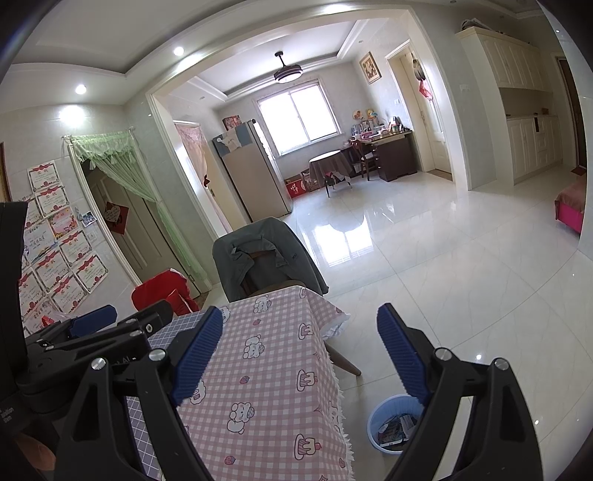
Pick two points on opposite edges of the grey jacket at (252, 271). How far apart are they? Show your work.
Actual size ~ 55.6 cm
Opposite edges: (221, 283), (307, 251)
Size in the image = sqrt((307 - 221)**2 + (283 - 251)**2) = 92 px
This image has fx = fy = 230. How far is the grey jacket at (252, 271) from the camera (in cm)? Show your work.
Distance from the camera = focal length * actual size / size in the image = 230 * 55.6 / 92 = 139.0 cm
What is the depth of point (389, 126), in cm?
357.6
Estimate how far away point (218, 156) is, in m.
3.455
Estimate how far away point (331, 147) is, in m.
4.641
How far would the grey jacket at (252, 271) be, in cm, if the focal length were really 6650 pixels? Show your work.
Distance from the camera = focal length * actual size / size in the image = 6650 * 55.6 / 92 = 4018.9 cm
